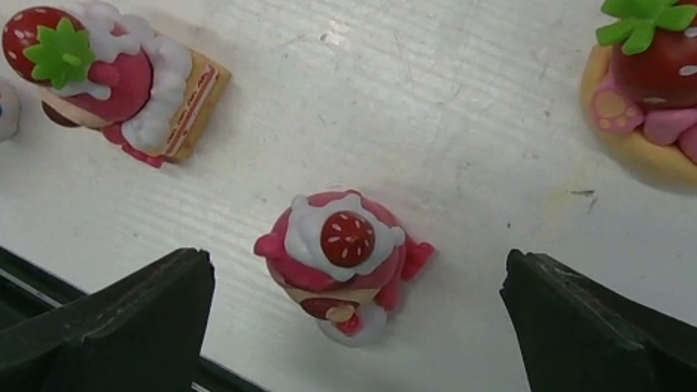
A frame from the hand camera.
Would a person facing the camera see the red-pink strawberry cupcake toy at x=337, y=251 to the left of the strawberry-topped toy at x=112, y=76?
Answer: Yes.
A horizontal scan of the image sees the red-pink strawberry cupcake toy at x=337, y=251 before the strawberry-topped toy at x=112, y=76. At which edge, right or left, does the scan finish?
Answer: Left.
